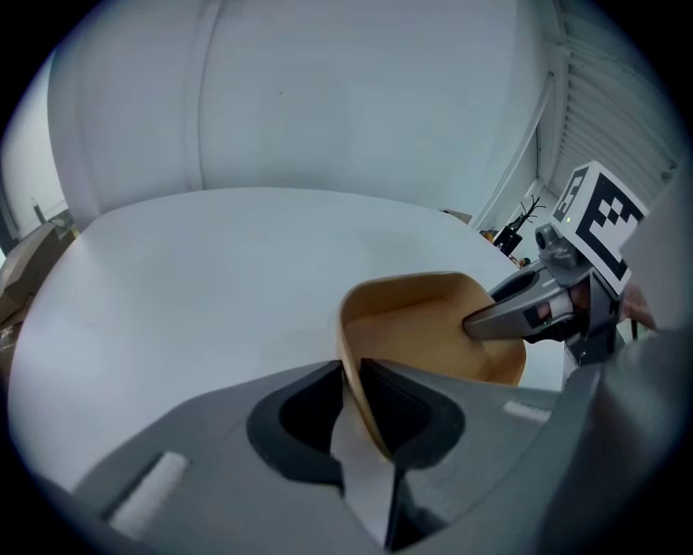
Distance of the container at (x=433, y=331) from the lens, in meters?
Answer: 0.144 m
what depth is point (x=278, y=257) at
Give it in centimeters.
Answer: 18.2 cm
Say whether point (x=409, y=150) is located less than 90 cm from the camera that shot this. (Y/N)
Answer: Y
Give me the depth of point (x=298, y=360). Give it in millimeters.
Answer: 120 mm
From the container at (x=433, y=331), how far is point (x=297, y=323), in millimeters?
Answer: 128 mm
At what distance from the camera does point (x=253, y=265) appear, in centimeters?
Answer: 16.5 cm
